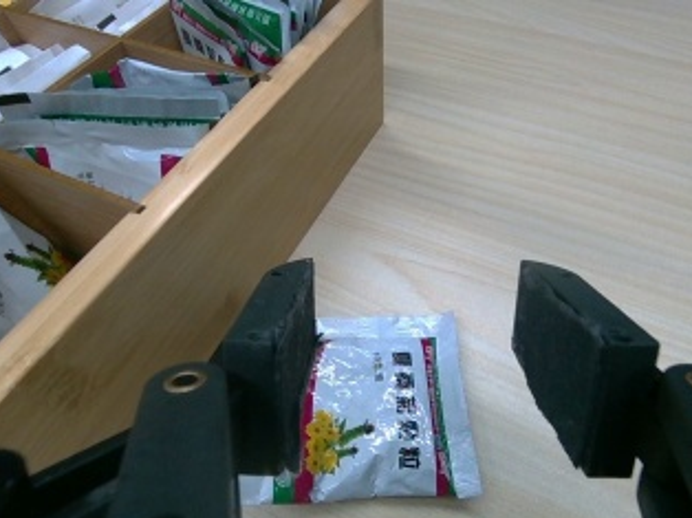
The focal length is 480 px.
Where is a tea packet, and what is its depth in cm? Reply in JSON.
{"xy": [386, 430], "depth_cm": 16.3}
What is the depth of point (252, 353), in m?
0.070
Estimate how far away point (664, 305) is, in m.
0.200
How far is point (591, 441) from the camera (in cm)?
7.3
